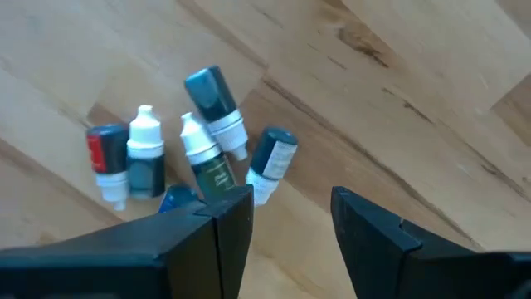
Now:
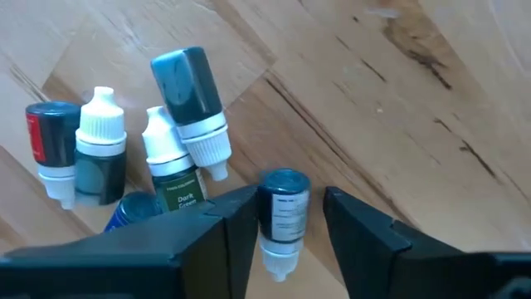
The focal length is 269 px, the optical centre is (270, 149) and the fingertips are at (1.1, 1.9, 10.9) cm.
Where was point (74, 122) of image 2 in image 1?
[122, 137]
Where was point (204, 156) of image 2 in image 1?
[230, 142]
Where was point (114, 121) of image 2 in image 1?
[156, 129]
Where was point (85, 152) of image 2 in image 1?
[136, 157]
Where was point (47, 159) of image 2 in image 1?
[106, 168]
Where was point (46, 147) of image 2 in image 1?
[105, 158]
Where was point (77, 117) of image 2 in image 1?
[125, 132]
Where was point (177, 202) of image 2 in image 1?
[214, 181]
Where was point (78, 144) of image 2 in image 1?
[130, 152]
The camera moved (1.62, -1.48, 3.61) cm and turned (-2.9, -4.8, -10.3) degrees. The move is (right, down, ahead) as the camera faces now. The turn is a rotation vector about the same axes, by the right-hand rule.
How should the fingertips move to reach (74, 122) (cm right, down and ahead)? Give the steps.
Same point in image 1: (122, 137)
Lens distortion: small
Corrected for the turn = (122, 137) rotated by (2.9, 4.8, 10.3) degrees = (155, 101)
Disparity in x = 155 - 74 = 81 px
Pixels from centre = 155 - 270 = -115 px
Depth = (focal length * move right - pixels from centre * move ahead) / disparity = (269 * 1.62 - (-115) * 3.61) / 81 = (435.78 - (-415.15)) / 81 = 850.93 / 81 = 10.5 cm
Right of the camera: about -7.8 cm
Down from the camera: about -1.1 cm
From the fingertips = (right, down, depth) - fingertips = (-7.8, -1.1, 10.5) - (1.1, 1.9, 10.9) = (-8.9, -3.0, -0.4) cm
Between the fingers? no
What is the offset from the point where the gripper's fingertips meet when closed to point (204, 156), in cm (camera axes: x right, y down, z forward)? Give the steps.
Same point in image 1: (230, 142)
Lens distortion: small
Corrected for the turn = (230, 142) rotated by (2.9, 4.8, 10.3) degrees = (256, 124)
Disparity in x = 256 - 204 = 52 px
Pixels from centre = 256 - 270 = -14 px
Depth = (focal length * move right - pixels from centre * move ahead) / disparity = (269 * 1.62 - (-14) * 3.61) / 52 = (435.78 - (-50.54)) / 52 = 486.32 / 52 = 9.4 cm
Right of the camera = (x - centre x) * depth / focal length = (204 - 270) * 9.4 / 269 = -2.3 cm
Down from the camera = (y - centre y) * depth / focal length = (156 - 149) * 9.4 / 269 = 0.2 cm
From the fingertips = (right, down, depth) - fingertips = (-2.3, 0.2, 9.4) - (1.1, 1.9, 10.9) = (-3.4, -1.7, -1.5) cm
Between the fingers? no
